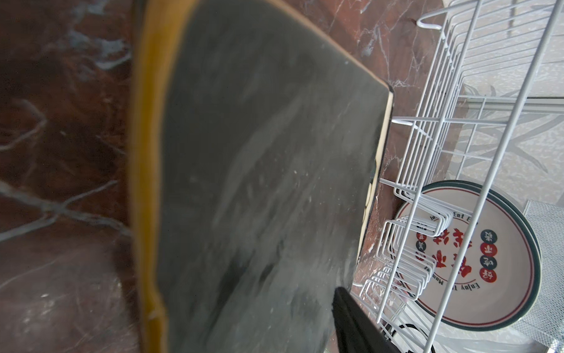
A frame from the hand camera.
Q: Please report the distance between the lens and point 108,338. Measure in centimeters. Reply in plain English.
A: 10.6 cm or so.
Q: Please report the distance between the lens and point 83,285. Measure in centimeters. Reply in plain English.
A: 9.3 cm or so.
Q: Please report the distance between the lens and point 450,221. Measure in centimeters. Reply in plain English.
A: 34.1 cm or so.
Q: Please report the distance between the lens and point 74,244. Measure in centimeters. Reply in plain English.
A: 8.8 cm or so.
Q: Please report the distance between the lens and point 215,351. Measure in centimeters. Reply in plain English.
A: 12.7 cm or so.
Q: Please report the distance between the lens and point 48,209. Measure in centimeters. Reply in plain English.
A: 8.0 cm or so.
